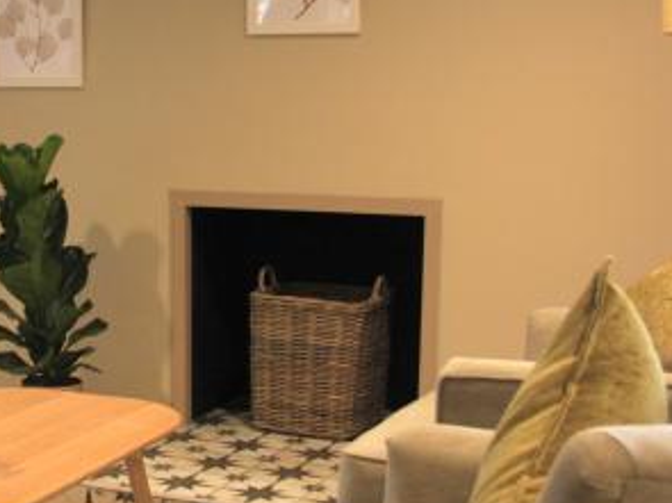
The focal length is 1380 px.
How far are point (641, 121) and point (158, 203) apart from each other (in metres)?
1.58

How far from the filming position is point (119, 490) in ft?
12.9

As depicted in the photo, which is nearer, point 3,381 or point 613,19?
point 613,19

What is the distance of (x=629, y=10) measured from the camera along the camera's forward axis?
418cm

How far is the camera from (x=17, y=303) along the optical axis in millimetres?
5047

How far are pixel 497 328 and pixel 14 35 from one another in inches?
77.4

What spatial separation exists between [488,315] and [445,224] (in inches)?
12.2

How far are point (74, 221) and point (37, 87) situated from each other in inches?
19.5

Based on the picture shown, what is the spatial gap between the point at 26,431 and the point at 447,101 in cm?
188

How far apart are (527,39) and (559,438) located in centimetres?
280

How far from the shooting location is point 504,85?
4297 millimetres

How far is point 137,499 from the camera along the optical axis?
331cm

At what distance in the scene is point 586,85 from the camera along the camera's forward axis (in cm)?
423

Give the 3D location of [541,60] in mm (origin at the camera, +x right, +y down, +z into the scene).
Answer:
(602, -572, 4261)

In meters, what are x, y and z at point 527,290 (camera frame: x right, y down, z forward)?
(0.57, 0.12, 4.33)

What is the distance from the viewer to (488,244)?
4.35m

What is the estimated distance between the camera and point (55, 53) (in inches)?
188

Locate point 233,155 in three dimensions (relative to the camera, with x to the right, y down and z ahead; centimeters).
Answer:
(-34, -32, 460)

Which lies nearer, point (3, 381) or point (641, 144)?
point (641, 144)

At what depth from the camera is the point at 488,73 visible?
4310 mm
